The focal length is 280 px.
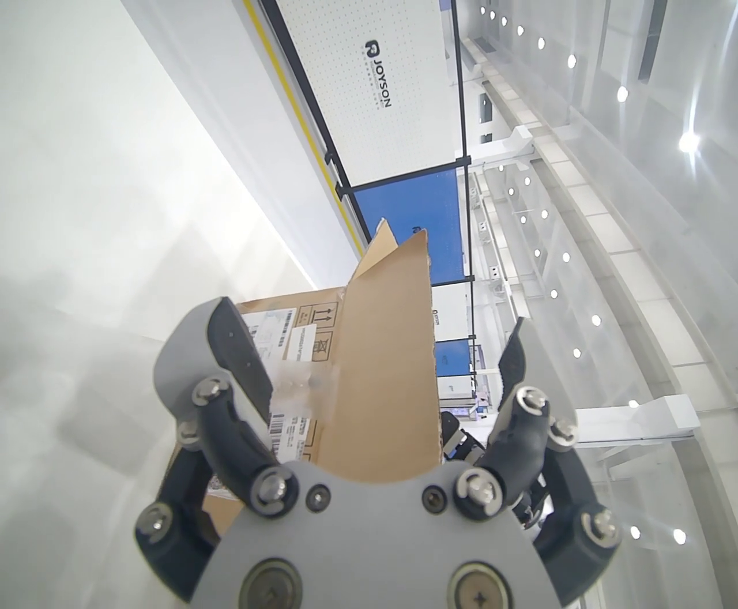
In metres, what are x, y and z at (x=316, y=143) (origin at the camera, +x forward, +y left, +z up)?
(2.155, 0.484, 1.275)

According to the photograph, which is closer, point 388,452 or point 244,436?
point 244,436

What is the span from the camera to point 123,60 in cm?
24.5

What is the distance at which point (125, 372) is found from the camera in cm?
23.0

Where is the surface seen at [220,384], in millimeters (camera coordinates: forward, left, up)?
(77, 45, -23)

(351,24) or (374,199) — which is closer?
(351,24)

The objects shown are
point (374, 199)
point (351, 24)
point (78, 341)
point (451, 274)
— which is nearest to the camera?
point (78, 341)

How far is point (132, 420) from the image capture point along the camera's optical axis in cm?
23.1

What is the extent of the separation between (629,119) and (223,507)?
6879mm

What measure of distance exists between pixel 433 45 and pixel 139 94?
2.072 metres

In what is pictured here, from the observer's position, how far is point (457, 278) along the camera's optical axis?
321.7 centimetres

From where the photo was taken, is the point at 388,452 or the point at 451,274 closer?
the point at 388,452

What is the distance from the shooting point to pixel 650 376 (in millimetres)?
4306

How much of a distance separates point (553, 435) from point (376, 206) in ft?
8.813

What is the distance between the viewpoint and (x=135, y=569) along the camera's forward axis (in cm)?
20.9

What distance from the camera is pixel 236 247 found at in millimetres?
377

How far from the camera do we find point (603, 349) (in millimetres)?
5004

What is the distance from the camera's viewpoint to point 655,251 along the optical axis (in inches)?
169.53

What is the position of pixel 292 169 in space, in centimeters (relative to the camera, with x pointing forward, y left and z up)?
(178.4, 55.8, 88.3)

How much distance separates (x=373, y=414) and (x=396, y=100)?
7.547 feet

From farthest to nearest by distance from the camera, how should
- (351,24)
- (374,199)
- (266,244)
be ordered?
(374,199) > (351,24) > (266,244)

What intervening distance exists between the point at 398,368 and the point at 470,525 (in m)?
0.141

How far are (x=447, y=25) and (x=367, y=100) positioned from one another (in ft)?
2.201
